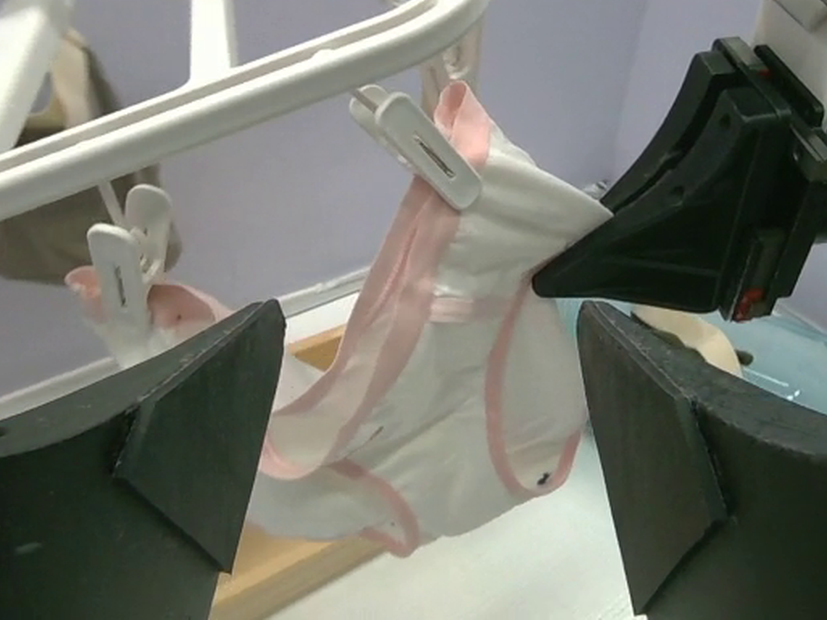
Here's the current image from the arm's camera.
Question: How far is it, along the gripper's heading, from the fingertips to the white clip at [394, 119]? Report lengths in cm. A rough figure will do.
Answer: To be level with the white clip at [394, 119], the gripper must still advance 7 cm.

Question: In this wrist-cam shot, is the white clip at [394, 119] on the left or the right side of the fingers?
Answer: For alignment with the white clip at [394, 119], the direction of travel is left.

